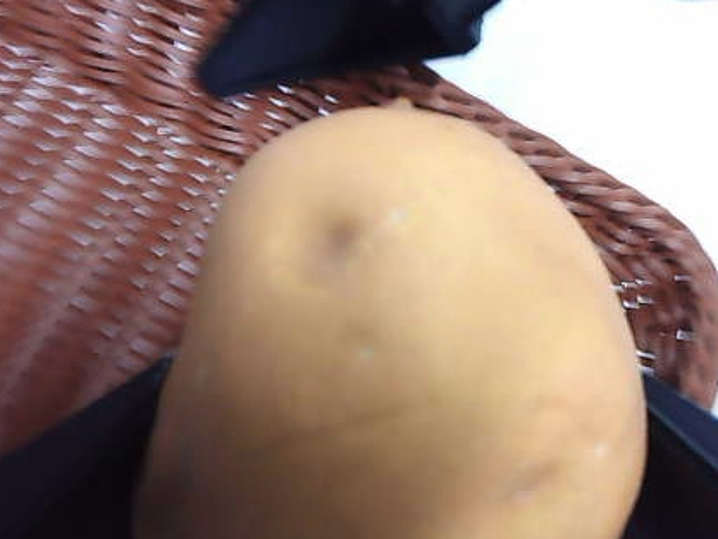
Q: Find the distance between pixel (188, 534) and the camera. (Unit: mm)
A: 87 millimetres
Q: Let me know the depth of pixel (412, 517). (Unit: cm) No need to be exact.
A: 8 centimetres
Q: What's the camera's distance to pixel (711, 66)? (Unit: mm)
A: 427 millimetres
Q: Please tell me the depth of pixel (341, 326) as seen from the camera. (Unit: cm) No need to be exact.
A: 8 centimetres
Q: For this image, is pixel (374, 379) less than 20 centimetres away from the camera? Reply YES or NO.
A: YES
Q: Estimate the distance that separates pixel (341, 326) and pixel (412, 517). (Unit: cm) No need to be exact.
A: 2 centimetres
